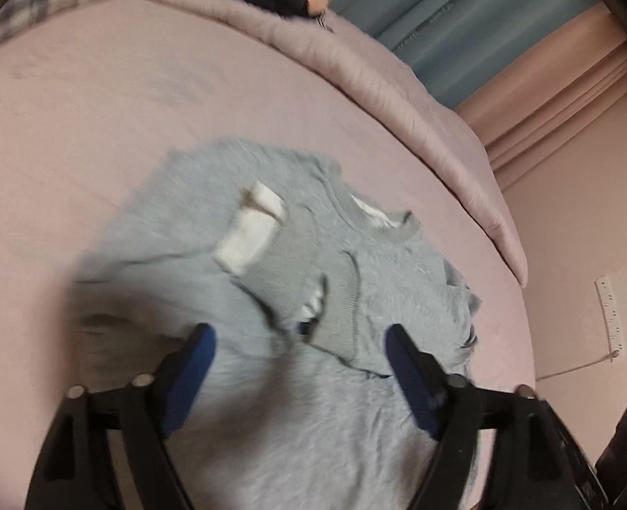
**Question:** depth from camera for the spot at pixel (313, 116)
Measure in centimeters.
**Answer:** 34.8 cm.

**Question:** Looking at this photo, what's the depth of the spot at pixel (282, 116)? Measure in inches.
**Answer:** 11.8 in.

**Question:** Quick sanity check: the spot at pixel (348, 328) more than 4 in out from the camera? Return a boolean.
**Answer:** True

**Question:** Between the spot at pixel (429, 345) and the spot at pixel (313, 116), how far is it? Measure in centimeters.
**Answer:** 34.1 cm.

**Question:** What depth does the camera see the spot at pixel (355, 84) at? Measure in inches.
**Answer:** 17.5 in.

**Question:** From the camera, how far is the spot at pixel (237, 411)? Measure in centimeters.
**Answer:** 12.7 cm.

